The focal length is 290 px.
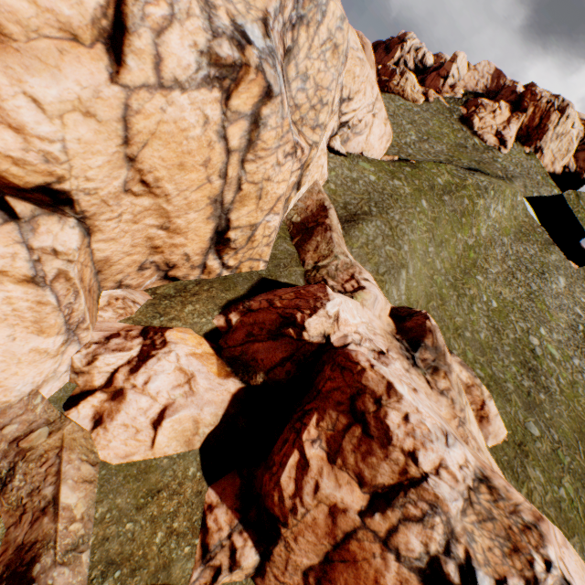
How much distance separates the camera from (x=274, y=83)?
10875 mm

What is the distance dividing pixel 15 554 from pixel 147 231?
11.2 meters

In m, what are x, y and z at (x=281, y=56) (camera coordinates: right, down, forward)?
(-0.41, -9.32, 11.53)

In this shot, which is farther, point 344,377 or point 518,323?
point 518,323

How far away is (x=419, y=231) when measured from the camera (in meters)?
30.8

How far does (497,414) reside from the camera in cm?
2127

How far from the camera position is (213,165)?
39.3ft

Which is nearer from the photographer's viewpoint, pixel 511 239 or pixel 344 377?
pixel 344 377

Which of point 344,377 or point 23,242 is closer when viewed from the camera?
point 23,242

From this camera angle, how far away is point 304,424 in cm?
1204

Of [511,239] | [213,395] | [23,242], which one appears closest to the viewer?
[23,242]

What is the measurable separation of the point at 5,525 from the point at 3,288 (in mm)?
7142

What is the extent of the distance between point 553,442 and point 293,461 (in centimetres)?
2607

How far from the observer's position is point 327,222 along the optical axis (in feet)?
76.6

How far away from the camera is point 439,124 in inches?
2387

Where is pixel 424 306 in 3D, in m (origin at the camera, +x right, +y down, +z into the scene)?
(12.45, 1.34, 27.58)

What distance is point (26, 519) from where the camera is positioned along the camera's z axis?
28.8 feet

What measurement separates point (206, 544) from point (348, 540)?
507 cm

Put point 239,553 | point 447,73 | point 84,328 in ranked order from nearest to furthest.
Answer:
point 239,553, point 84,328, point 447,73

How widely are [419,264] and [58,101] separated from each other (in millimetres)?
28142

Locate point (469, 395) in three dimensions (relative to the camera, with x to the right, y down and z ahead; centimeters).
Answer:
(1296, 754, 2144)

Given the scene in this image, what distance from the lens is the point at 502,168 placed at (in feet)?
191

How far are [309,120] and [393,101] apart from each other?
5561cm
